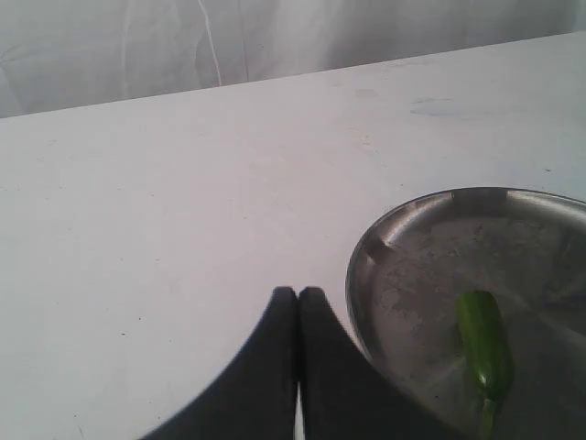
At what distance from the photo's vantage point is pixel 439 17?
0.800 m

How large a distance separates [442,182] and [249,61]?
0.475 meters

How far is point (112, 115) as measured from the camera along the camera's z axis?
0.635 meters

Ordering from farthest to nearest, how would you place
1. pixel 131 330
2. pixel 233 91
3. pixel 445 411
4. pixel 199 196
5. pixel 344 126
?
pixel 233 91, pixel 344 126, pixel 199 196, pixel 131 330, pixel 445 411

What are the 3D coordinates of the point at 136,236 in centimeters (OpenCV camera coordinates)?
(-13.8, 3.2, 40.1)

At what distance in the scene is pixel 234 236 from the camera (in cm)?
39.0

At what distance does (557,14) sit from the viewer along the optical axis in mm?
841

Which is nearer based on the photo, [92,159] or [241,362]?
[241,362]

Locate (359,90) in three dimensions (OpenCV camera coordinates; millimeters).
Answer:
(97, -158, 655)

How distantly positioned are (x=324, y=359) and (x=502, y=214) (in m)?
0.352

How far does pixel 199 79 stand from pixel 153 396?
611 millimetres

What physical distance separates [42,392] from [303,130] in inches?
15.04

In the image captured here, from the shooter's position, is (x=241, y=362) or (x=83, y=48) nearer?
(x=241, y=362)

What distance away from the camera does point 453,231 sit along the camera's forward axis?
1.227 feet

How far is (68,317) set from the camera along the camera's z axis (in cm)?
32.7

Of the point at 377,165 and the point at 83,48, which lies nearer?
the point at 377,165

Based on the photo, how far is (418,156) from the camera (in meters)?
0.471

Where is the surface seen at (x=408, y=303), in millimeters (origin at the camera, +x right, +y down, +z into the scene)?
(82, 74, 320)

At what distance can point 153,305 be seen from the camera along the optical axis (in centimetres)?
33.1

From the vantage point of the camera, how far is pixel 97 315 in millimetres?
327

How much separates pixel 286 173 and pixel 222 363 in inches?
8.99

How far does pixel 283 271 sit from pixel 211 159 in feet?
0.678

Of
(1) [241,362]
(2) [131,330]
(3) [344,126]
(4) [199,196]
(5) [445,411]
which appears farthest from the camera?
(3) [344,126]
